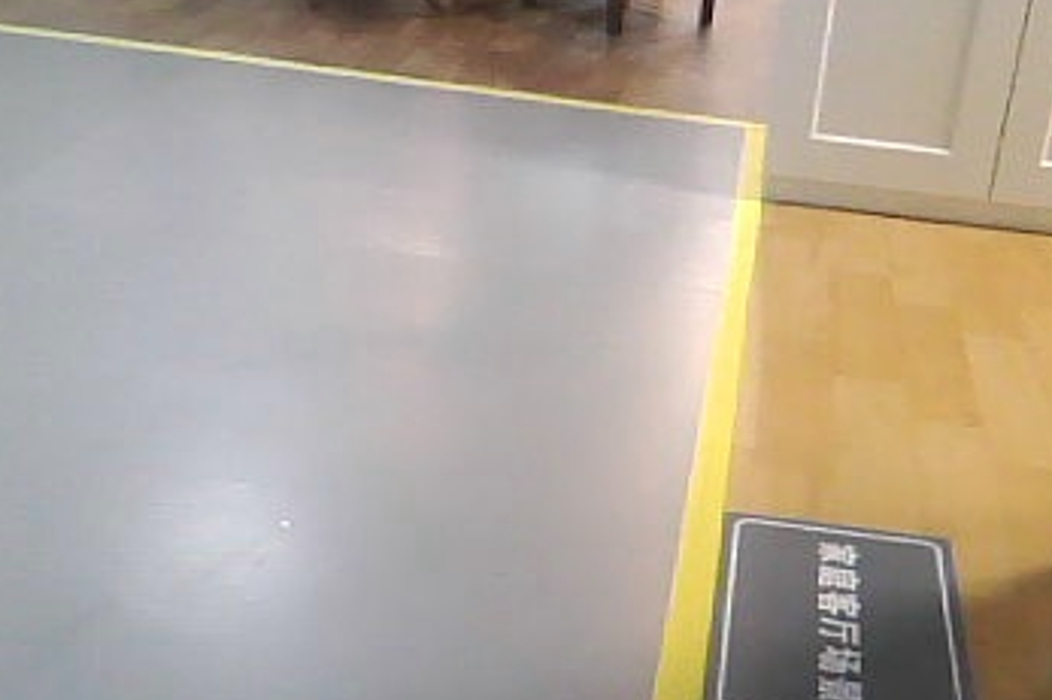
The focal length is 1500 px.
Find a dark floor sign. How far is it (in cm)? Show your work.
Pixel: (838, 622)
Opposite edges: (717, 613), (961, 644)
Apparent size = sqrt((961 - 717)**2 + (644 - 613)**2) = 246 px
True size ~ 29.2 cm
Depth = focal length * true size / apparent size = 1500 * 29.2 / 246 = 178.0 cm
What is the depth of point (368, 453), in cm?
206.5
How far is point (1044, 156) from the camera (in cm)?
315.8
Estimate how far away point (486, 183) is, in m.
3.15
